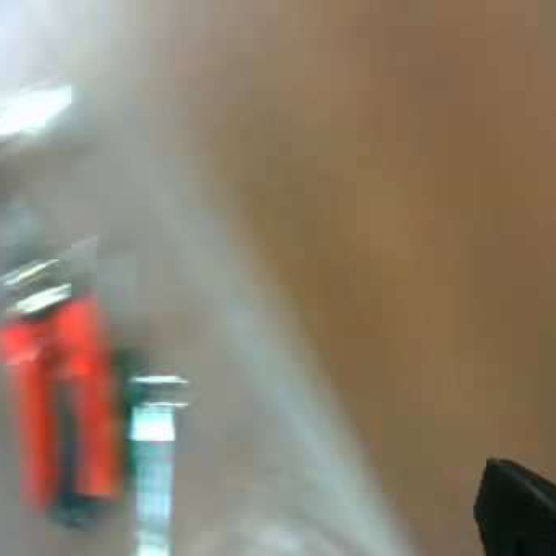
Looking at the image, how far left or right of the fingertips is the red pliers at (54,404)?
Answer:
9.4 cm to the left, roughly.
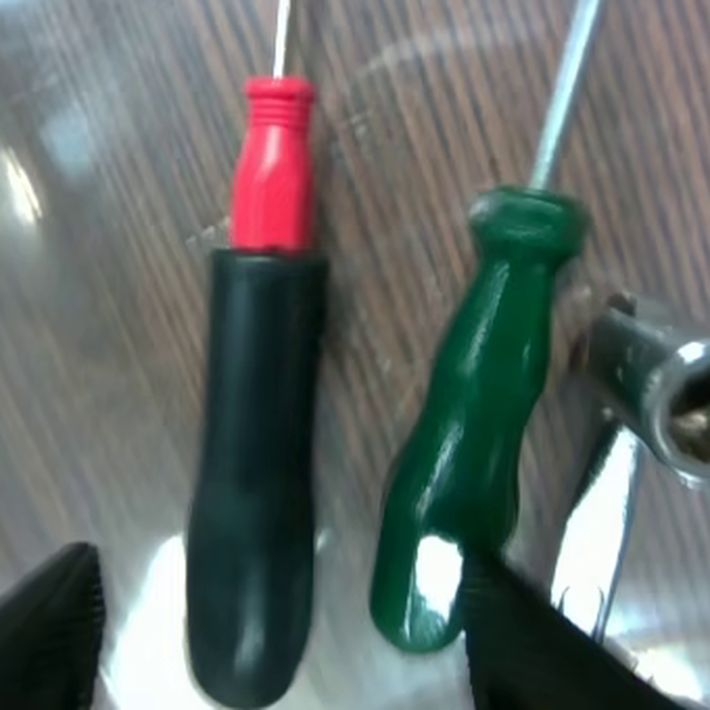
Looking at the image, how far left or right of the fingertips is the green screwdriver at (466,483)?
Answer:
2.6 cm to the right, roughly.
